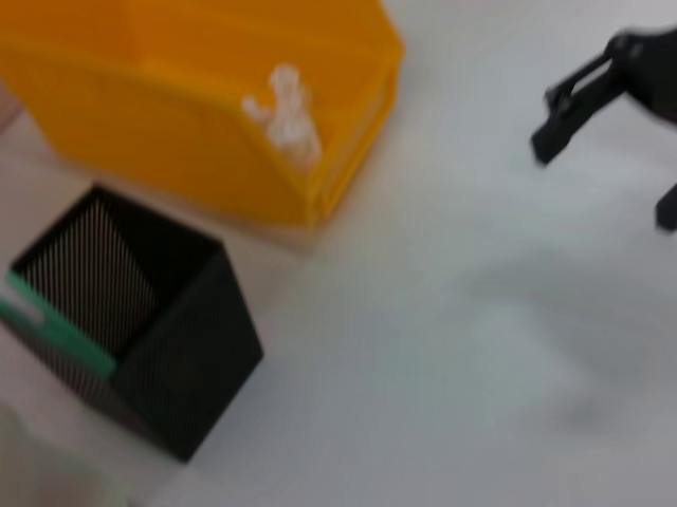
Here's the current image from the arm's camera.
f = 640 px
Tell me the distance from the viewpoint to point x=40, y=382. No need to be exact.
Depth: 14 in.
Let me know the depth of point x=468, y=70. No need to be exact.
It's roughly 19 in from the lens.
Point x=633, y=382 closer than point x=113, y=60? Yes or no?
yes
Can you measure point x=197, y=246 to point x=468, y=70? No need to be exact.
It's about 11 in.
How far apart, point to point, are point x=633, y=382 and point x=40, y=382? No need to be exact.
Somewhere around 12 in.
i need the depth for point x=197, y=246
No need to be exact.
Roughly 11 in.
Estimate the distance between the camera and point x=183, y=484. No need to be exact.
12 in.
